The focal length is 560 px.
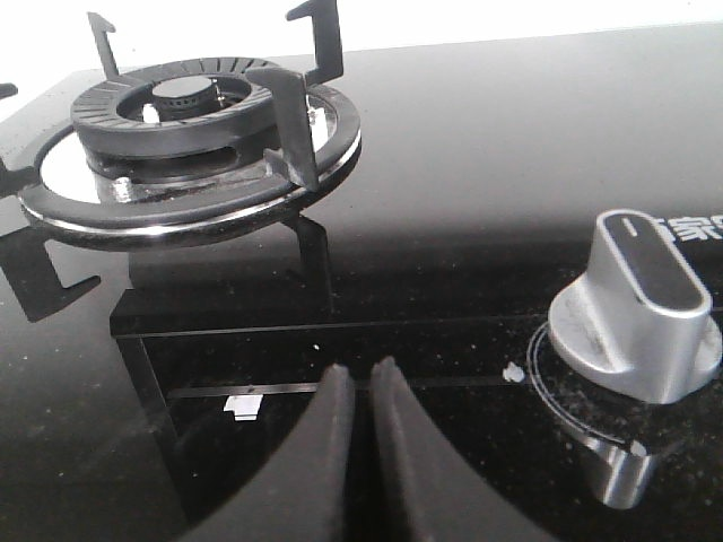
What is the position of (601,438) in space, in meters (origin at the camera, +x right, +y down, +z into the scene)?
(0.064, 0.051, 0.150)

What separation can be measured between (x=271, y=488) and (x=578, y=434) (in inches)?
4.40

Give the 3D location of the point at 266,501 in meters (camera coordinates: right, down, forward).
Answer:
(-0.011, 0.029, 0.064)

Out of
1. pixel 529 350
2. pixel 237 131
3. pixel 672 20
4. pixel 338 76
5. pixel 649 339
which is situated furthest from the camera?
pixel 672 20

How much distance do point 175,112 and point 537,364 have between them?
0.235 m

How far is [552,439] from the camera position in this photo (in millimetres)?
151

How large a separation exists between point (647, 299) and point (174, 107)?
260 millimetres

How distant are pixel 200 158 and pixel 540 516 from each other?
228 mm

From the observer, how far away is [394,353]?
184 millimetres

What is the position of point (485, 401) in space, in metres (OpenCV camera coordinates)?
(0.036, 0.045, 0.165)

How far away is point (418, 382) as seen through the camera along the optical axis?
0.173m

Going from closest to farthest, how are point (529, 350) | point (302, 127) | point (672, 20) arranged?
point (529, 350) → point (302, 127) → point (672, 20)

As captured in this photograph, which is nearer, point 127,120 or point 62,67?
point 127,120

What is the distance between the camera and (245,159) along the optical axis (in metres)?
0.290

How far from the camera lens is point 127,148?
283 mm

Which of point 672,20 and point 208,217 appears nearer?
point 208,217

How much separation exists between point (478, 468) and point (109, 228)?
0.198 meters

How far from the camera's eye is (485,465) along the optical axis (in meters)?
0.147

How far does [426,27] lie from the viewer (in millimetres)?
573

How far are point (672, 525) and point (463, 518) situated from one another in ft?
0.324

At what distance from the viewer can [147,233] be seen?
0.848 feet

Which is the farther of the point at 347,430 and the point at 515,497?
the point at 515,497

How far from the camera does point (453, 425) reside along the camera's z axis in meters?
0.159
